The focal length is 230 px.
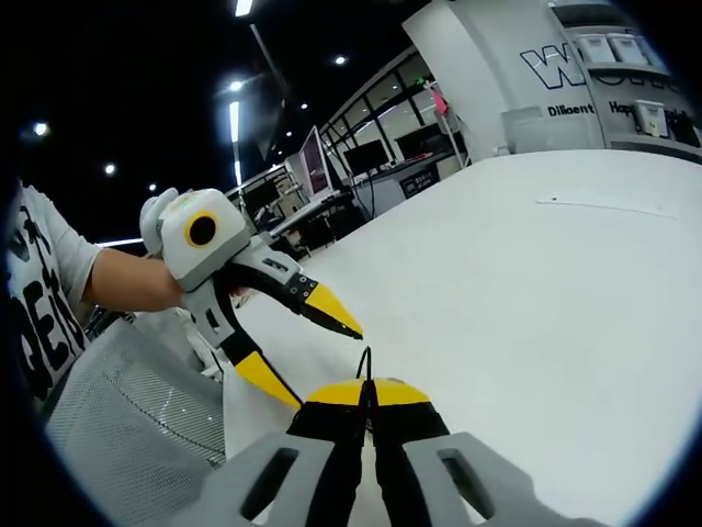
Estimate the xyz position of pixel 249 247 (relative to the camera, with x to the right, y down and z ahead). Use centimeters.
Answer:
(-10.2, -2.0, 19.5)

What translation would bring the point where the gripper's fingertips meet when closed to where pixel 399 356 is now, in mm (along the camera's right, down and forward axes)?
(30, 16, 70)

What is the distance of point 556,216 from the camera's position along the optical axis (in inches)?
9.91

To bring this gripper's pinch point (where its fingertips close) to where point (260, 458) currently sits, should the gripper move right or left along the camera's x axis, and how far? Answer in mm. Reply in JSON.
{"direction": "left", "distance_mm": 32}

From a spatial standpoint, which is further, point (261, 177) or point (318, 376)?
point (261, 177)

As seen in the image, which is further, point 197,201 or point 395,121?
point 395,121

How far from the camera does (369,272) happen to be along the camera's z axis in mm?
377

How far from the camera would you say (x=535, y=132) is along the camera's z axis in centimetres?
69.5

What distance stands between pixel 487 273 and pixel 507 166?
625 millimetres

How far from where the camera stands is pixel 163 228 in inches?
4.91

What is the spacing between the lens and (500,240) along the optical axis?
27.8 cm

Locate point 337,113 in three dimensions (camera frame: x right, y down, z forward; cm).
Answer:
(-44.5, -284.3, 354.9)

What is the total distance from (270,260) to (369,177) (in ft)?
7.609

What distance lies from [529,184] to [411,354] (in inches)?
18.60

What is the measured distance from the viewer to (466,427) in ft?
0.363

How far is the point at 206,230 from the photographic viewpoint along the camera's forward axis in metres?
0.148

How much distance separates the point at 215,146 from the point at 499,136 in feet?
12.361

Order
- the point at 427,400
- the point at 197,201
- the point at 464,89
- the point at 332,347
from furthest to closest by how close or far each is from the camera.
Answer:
the point at 464,89
the point at 332,347
the point at 197,201
the point at 427,400

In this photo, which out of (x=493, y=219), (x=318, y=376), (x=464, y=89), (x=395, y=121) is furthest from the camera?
(x=395, y=121)

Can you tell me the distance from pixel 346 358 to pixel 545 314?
19.3cm

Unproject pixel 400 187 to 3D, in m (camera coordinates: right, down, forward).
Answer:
(0.330, -0.693, 1.858)

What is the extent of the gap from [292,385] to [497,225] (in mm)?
361

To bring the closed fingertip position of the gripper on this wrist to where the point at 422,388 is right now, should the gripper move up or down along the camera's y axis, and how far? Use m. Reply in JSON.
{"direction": "down", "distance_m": 0.027}

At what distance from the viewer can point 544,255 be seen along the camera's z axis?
0.678ft

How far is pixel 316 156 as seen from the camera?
71.6cm

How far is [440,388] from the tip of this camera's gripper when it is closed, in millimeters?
63

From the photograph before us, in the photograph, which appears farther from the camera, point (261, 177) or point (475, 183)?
point (261, 177)
